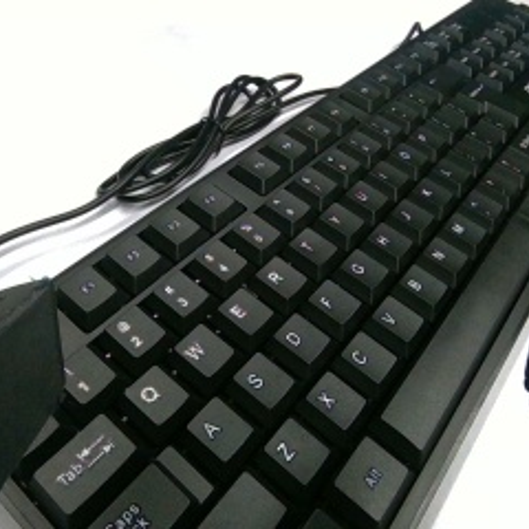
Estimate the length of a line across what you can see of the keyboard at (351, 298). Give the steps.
Physical span ≈ 13.0 cm
Edges: (167, 203), (496, 374)
Span in pixels = √((496 − 167)² + (374 − 203)²) = 371 px
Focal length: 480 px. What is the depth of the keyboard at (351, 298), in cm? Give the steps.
Depth = focal length × physical span / span in pixels = 480 × 13.0 / 371 = 16.8 cm
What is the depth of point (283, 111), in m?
0.262
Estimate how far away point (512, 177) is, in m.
0.215
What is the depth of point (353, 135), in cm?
21.8
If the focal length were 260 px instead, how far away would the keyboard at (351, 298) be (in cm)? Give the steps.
Depth = focal length × physical span / span in pixels = 260 × 13.0 / 371 = 9.1 cm
